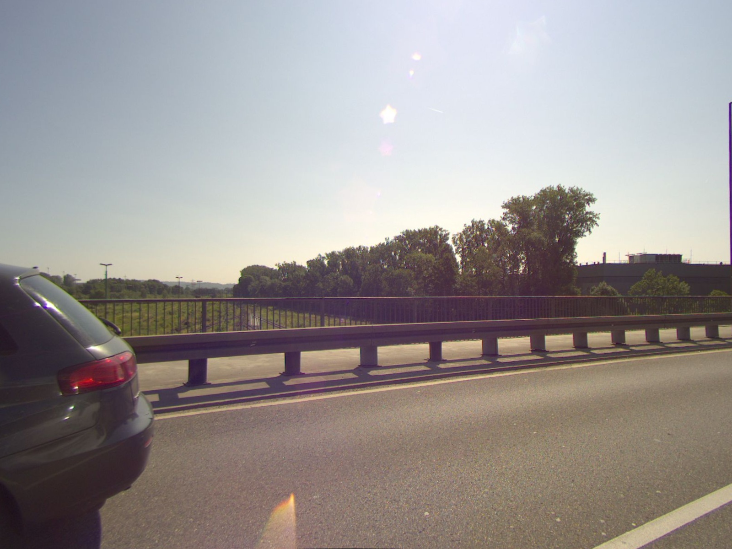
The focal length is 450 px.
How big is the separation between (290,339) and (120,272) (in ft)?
12.6

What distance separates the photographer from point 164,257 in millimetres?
2879

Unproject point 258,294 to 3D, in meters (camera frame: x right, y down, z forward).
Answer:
(-2.16, 0.39, 8.95)

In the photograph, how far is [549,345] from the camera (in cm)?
921

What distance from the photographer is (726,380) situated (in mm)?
6929

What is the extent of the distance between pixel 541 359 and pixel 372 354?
3184 mm

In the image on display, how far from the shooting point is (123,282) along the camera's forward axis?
240 centimetres

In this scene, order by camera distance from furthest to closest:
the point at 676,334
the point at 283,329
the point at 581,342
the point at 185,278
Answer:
1. the point at 676,334
2. the point at 581,342
3. the point at 283,329
4. the point at 185,278

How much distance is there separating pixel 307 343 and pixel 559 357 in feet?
15.8

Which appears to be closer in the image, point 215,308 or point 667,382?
point 215,308

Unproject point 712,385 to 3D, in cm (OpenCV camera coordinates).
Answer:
(488, 150, 649)

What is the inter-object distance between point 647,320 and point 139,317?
11.3 metres

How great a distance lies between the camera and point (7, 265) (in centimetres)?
214

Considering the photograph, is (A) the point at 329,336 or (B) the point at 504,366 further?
(B) the point at 504,366

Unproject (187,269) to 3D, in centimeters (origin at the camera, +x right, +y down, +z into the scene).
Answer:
(-101, -3, 252)

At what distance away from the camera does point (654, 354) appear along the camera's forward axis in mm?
8993

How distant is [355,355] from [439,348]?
1808 millimetres

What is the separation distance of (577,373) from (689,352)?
3.87 m

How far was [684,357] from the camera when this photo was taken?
8738mm

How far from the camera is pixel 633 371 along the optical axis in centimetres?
758

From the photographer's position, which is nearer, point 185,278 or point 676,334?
point 185,278

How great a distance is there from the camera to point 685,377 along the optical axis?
6.98 metres

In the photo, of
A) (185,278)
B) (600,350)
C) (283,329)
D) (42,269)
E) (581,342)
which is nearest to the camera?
(42,269)
